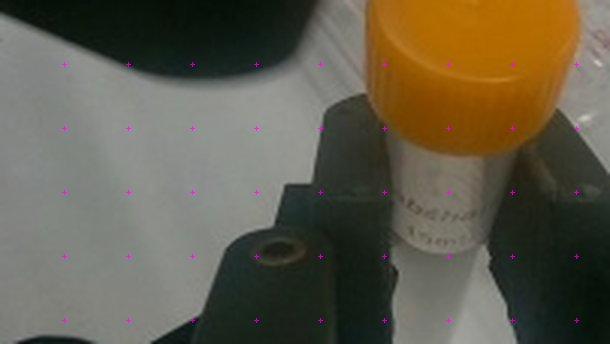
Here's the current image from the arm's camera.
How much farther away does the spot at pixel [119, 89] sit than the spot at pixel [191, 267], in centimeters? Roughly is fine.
4 centimetres

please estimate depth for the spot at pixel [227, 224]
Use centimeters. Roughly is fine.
21 centimetres

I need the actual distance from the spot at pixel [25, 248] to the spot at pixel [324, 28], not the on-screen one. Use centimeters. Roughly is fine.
13 centimetres

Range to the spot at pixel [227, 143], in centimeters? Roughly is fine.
23 centimetres

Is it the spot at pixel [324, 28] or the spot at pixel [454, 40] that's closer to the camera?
the spot at pixel [454, 40]

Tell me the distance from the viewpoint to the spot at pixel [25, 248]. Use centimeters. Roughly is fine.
22 centimetres

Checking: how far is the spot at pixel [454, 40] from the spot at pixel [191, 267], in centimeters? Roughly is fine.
16 centimetres

